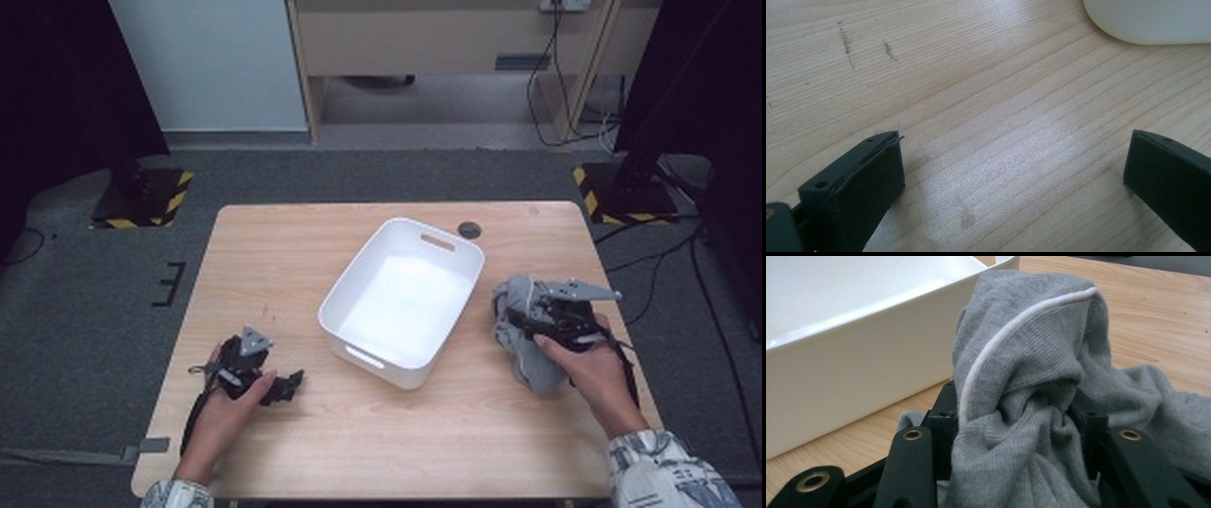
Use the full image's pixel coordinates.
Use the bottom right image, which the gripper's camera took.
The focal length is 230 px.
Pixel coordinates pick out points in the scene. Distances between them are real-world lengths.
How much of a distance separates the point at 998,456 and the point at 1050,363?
0.106 ft

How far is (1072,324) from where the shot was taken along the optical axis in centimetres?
7.6

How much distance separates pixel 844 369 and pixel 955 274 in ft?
0.714

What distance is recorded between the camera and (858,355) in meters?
0.147

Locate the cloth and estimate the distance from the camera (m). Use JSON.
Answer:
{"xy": [1029, 361], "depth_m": 0.071}

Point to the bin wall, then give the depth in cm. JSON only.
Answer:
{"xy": [845, 361], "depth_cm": 14.6}

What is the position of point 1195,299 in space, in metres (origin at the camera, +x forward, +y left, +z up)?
(0.260, -0.238, 0.094)

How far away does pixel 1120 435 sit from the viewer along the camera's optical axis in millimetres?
69

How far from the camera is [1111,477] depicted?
0.219 feet

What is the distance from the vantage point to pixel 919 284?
1.086ft

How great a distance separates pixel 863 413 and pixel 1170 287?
1.214 feet

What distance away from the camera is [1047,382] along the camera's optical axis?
7.6 centimetres

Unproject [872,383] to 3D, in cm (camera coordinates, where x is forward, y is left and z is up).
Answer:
(17.1, 8.7, -0.1)

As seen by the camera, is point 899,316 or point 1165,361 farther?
point 1165,361

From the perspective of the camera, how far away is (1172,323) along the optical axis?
23.8 centimetres

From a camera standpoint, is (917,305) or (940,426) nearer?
(940,426)

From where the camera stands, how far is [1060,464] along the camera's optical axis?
0.077m

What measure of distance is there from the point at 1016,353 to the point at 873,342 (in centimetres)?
11.3

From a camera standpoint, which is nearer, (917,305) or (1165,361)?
(917,305)
